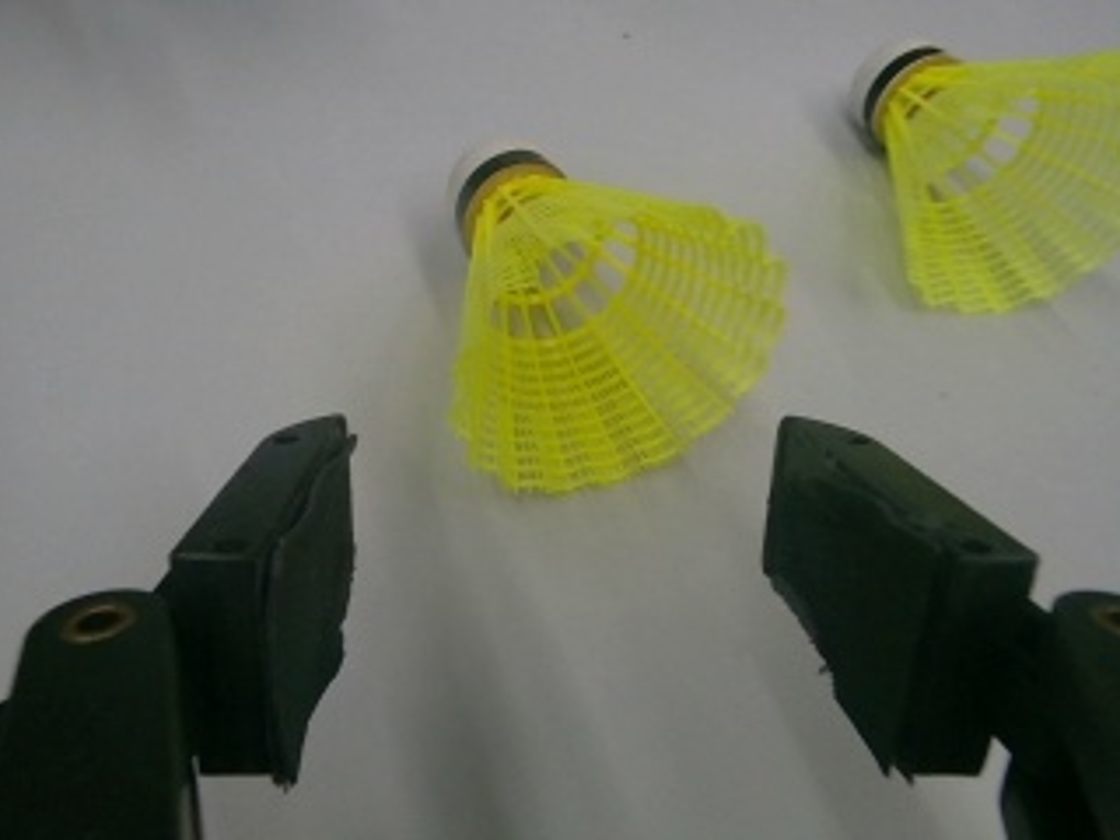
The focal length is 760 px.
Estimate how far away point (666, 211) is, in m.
0.125
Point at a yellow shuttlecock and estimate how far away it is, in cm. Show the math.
Position in the image: (1041, 148)
Opposite edges: (1023, 301), (1030, 59)
Size in the image = √((1030 − 1023)² + (301 − 59)²) = 242 px
Physical size ≈ 5.8 cm
Depth = focal length × physical size ÷ size in the image = 760 × 5.8 ÷ 242 = 18.2 cm
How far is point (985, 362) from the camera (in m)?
0.188
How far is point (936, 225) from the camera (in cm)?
19.7
